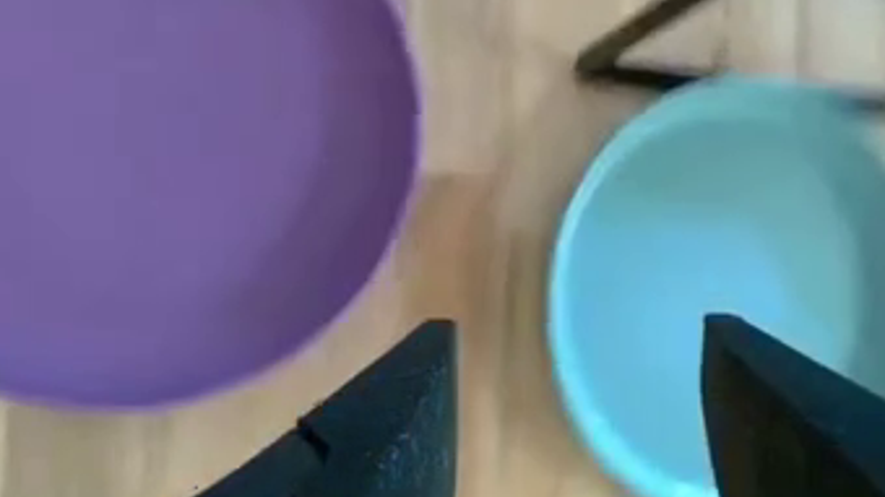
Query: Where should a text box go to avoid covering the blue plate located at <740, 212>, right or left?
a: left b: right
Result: a
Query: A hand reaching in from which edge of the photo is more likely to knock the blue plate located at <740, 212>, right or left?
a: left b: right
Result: b
